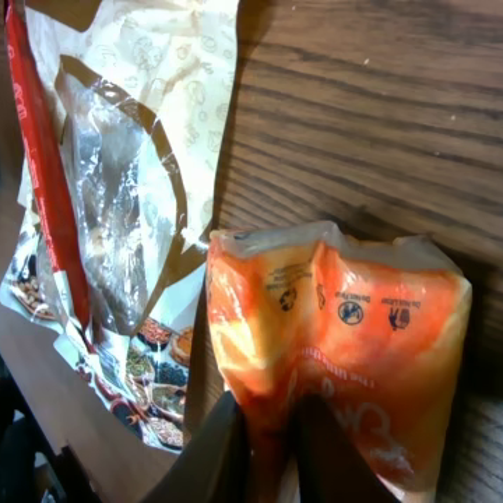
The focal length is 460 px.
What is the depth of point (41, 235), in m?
0.237
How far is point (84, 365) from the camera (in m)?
0.223
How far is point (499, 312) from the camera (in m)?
0.087
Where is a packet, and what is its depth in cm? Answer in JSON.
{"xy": [338, 312], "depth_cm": 8.7}
